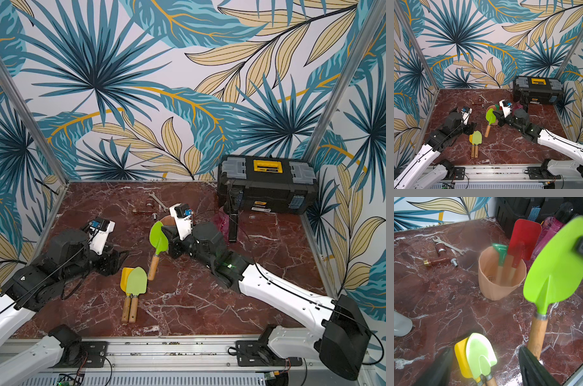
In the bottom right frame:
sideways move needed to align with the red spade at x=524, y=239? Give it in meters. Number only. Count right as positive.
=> 0.103
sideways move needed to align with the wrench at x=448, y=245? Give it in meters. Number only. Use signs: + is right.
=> -0.152
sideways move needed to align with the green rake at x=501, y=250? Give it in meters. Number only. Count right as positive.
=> 0.048
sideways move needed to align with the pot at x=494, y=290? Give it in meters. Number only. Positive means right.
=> 0.026
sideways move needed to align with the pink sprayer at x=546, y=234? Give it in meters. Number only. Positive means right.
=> 0.207
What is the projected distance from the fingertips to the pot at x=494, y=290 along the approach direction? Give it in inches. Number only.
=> 7.7
